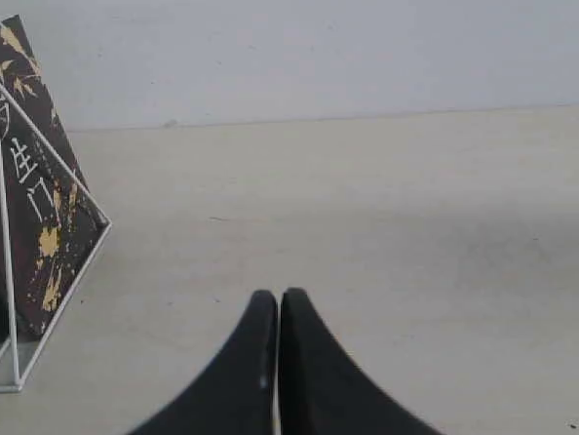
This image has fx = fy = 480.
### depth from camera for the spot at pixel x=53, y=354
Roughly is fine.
About 36 cm from the camera.

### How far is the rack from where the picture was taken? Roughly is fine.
Maybe 33 cm.

